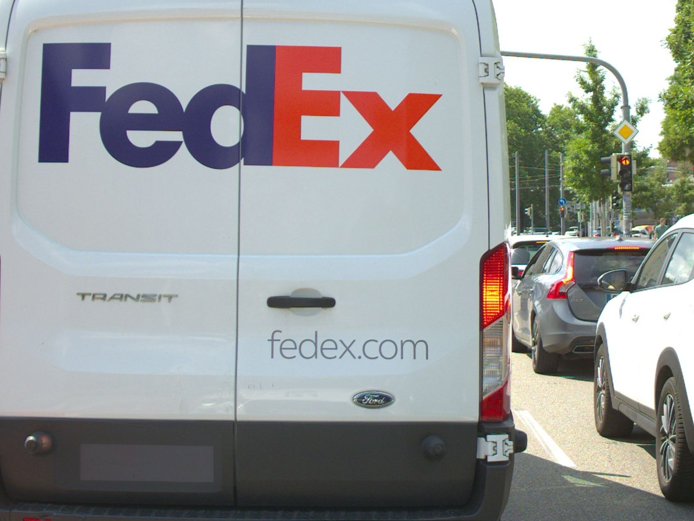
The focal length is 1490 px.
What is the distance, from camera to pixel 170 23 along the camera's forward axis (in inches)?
206

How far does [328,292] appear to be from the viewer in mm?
5170

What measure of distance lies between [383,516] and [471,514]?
302mm

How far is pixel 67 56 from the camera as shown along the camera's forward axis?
5.30 meters

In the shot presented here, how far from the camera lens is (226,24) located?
17.2 feet

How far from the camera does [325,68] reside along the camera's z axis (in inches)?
206

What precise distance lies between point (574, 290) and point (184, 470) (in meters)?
10.5

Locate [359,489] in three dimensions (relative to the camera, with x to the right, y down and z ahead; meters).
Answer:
(0.04, 0.78, 5.11)

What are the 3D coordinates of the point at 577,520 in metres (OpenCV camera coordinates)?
(1.24, 1.39, 8.00)

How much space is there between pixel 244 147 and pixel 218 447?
1.04 meters

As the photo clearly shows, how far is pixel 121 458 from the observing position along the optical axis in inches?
206

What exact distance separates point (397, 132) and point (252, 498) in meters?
1.36

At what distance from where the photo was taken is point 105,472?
205 inches

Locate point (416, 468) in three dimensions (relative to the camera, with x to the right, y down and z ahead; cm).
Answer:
(24, 71, 511)

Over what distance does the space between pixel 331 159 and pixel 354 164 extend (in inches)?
3.3

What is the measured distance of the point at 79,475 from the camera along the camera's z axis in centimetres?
522

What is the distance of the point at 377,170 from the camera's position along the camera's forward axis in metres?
5.18

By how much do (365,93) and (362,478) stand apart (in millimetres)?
1330
